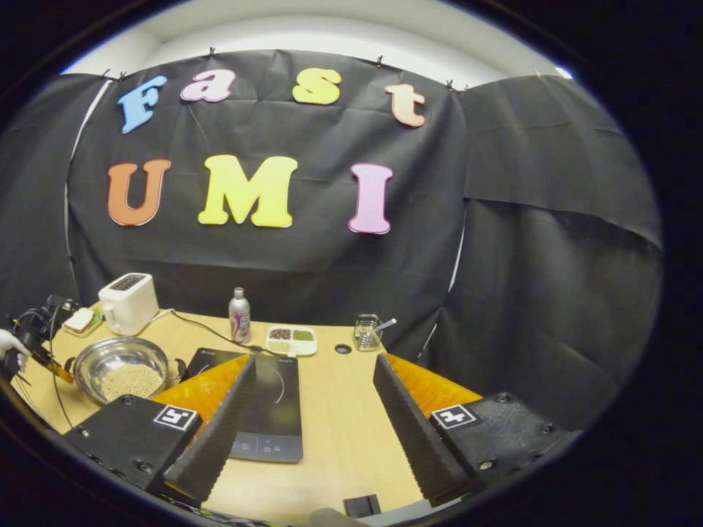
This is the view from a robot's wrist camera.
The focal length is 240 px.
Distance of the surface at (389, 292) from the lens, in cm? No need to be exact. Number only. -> 92
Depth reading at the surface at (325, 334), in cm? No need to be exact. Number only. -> 73
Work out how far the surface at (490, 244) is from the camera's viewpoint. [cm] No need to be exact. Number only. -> 76
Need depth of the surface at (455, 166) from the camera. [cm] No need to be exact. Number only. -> 85
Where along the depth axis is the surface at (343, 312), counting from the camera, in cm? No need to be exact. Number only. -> 92
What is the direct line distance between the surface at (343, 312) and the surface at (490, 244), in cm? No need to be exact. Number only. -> 64
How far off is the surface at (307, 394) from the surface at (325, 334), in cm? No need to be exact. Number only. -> 29
